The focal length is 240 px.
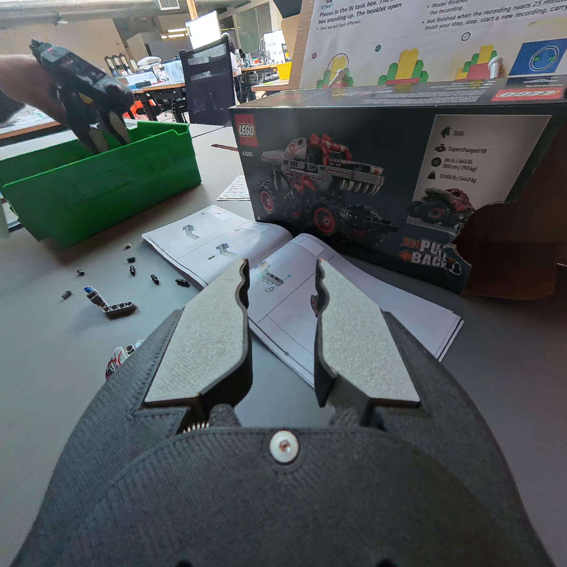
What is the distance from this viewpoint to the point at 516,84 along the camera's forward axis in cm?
15.7

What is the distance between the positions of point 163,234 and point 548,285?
0.426 metres

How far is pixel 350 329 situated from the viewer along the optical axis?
0.085m

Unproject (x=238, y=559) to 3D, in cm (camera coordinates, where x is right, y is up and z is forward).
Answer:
(-0.7, -4.3, 3.7)

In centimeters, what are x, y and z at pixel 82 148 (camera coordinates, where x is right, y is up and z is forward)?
(-40.0, 26.8, 47.3)

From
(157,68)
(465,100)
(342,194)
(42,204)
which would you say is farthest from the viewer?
(157,68)

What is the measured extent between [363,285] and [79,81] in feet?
1.631

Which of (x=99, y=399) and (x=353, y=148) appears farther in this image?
(x=353, y=148)

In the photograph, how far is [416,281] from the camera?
232mm

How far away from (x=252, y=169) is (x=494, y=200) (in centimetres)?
23.1

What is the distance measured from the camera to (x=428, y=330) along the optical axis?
19.4 centimetres

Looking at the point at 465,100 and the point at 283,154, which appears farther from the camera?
the point at 283,154

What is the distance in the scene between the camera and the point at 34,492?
0.495 feet

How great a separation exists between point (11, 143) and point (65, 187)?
284.5 cm

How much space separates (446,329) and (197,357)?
199 mm

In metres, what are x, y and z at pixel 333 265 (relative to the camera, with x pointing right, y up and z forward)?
(0.053, 0.020, 0.253)

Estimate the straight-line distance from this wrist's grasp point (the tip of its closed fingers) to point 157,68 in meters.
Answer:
6.294

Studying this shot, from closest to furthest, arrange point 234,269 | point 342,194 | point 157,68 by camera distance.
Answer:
point 234,269 → point 342,194 → point 157,68

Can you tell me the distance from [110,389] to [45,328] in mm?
280

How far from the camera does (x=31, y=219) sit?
1.051 feet

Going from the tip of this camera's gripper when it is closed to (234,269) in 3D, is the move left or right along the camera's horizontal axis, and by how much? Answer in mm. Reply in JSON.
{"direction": "left", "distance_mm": 24}

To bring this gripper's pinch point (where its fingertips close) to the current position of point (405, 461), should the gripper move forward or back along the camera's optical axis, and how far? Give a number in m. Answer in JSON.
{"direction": "back", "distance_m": 0.105}

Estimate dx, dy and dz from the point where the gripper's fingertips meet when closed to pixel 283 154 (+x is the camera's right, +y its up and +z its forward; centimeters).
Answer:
(0.1, 11.7, 8.8)

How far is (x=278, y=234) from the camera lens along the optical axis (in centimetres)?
29.6

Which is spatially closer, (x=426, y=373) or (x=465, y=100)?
(x=426, y=373)

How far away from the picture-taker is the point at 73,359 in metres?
0.220

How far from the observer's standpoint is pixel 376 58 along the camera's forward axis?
277mm
